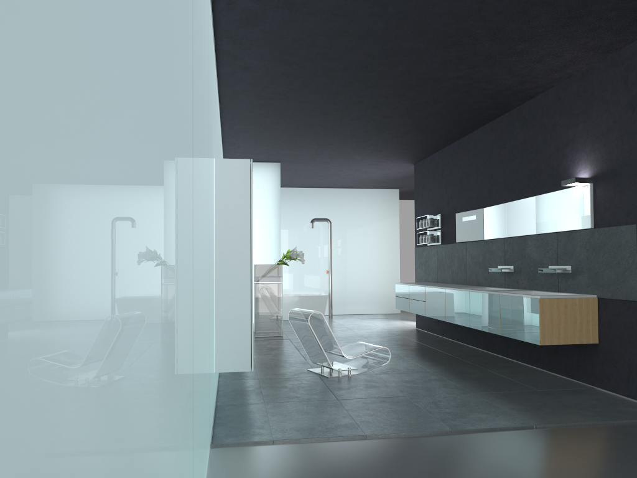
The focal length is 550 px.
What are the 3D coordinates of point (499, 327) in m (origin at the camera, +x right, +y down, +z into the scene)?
(2.37, 1.00, 7.22)

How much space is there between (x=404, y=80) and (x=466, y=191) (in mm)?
3574

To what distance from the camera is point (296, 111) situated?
8349 mm

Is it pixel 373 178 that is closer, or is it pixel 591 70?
pixel 591 70

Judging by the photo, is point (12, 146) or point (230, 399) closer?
point (12, 146)

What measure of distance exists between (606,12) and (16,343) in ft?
19.7

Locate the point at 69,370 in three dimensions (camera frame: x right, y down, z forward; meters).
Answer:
(-0.27, 0.13, 0.60)

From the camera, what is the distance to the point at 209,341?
4469 mm

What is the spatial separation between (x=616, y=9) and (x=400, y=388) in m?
4.46

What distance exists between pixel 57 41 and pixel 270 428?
472 centimetres

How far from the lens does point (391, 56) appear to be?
619cm

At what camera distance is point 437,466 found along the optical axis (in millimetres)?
4016

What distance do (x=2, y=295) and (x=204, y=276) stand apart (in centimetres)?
320

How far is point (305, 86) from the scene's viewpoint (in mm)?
7198

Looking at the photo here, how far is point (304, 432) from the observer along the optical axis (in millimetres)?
4805

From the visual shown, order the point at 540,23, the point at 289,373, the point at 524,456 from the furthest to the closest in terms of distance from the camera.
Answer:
the point at 289,373
the point at 540,23
the point at 524,456

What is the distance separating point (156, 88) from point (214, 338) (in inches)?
181

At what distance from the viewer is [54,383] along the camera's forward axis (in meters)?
0.55

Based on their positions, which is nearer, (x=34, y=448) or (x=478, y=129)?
(x=34, y=448)

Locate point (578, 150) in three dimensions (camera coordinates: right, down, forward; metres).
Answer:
(3.19, -1.23, 6.77)

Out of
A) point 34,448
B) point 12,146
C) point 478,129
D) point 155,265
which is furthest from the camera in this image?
point 478,129

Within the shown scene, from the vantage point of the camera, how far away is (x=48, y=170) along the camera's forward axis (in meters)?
0.53

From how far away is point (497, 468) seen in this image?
397 centimetres
